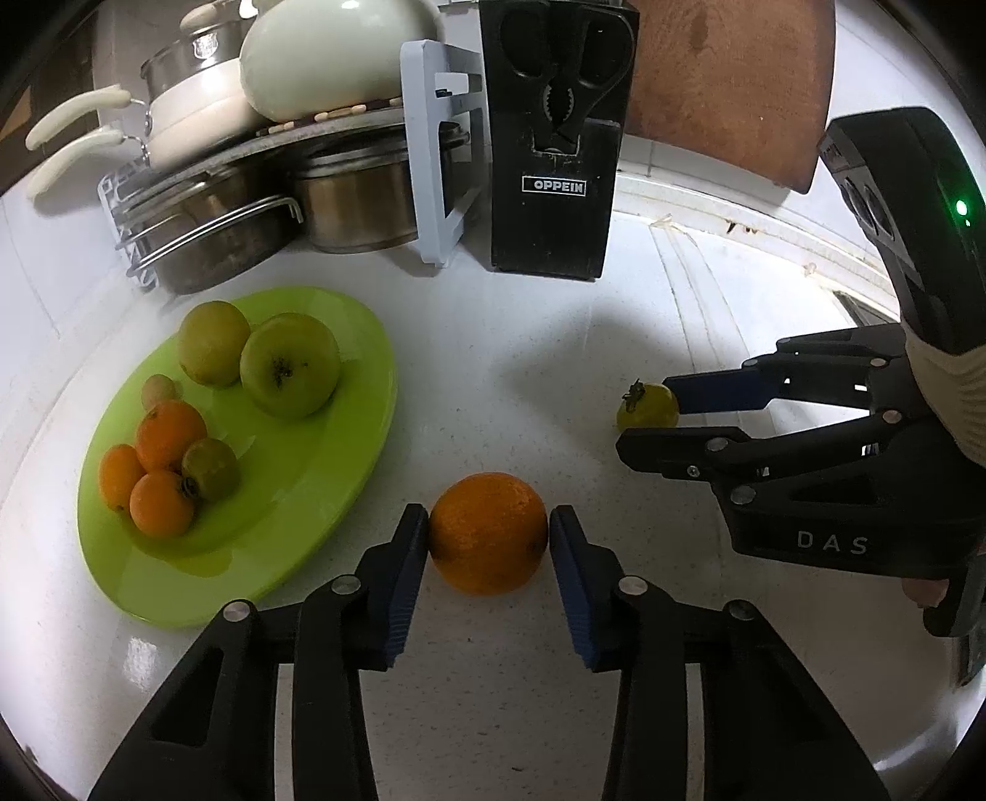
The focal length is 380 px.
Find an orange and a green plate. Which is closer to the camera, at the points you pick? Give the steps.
Orange: at (488, 532), depth ≈ 10.7 cm
Green plate: at (346, 469), depth ≈ 14.3 cm
Comparison: 10.7 < 14.3
Closer to the camera: orange
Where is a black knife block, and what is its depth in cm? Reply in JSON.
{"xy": [555, 154], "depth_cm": 19.8}
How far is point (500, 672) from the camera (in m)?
0.11
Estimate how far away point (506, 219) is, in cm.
23.4
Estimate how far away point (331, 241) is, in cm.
28.9
